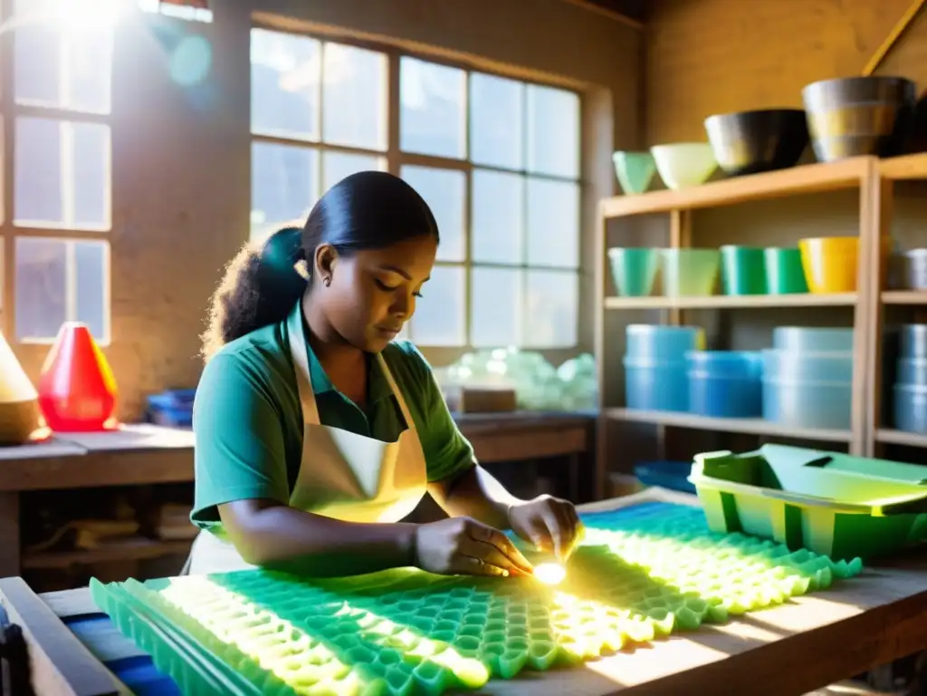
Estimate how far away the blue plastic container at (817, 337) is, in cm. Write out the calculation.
Opposite edges: (772, 338), (852, 339)
Physical size ≈ 25.0 cm
Size in pixels = √((852 - 772)² + (339 - 338)²) = 80 px
Focal length ≈ 880 px
Distance = focal length × physical size / size in pixels = 880 × 25.0 / 80 = 275.0 cm
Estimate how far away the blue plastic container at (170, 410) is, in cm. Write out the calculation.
Opposite edges: (146, 407), (193, 407)
Physical size ≈ 13.8 cm
Size in pixels = 193 - 146 = 47 px
Distance = focal length × physical size / size in pixels = 880 × 13.8 / 47 = 258.4 cm
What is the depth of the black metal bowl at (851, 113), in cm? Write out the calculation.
Opposite edges: (802, 101), (916, 101)
Physical size ≈ 34.1 cm
Size in pixels = 916 - 802 = 114 px
Distance = focal length × physical size / size in pixels = 880 × 34.1 / 114 = 263.2 cm
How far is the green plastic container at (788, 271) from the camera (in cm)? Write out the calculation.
Opposite edges: (785, 247), (785, 294)
Physical size ≈ 15.4 cm
Size in pixels = 294 - 247 = 47 px
Distance = focal length × physical size / size in pixels = 880 × 15.4 / 47 = 288.3 cm
